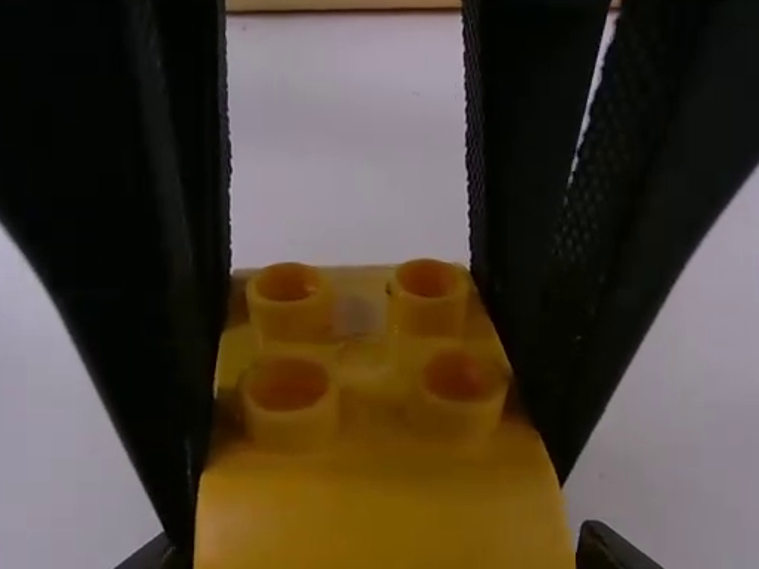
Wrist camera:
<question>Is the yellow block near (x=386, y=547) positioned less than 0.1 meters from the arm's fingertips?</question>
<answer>yes</answer>
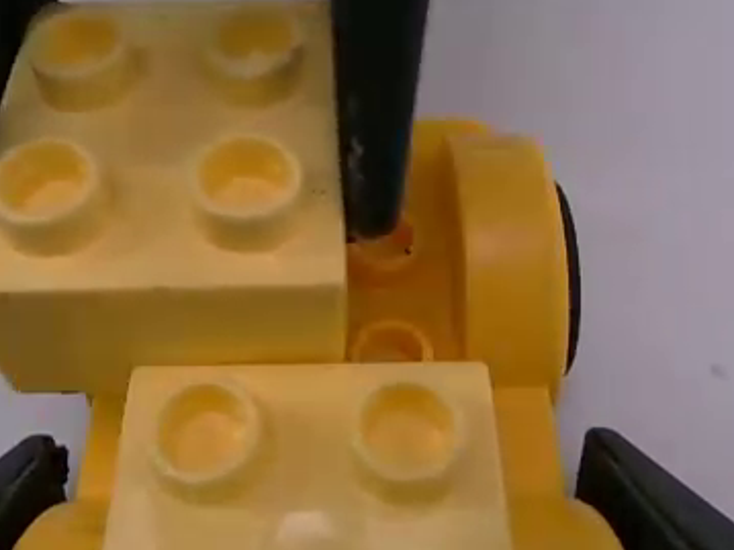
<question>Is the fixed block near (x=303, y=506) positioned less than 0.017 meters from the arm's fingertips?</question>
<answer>no</answer>
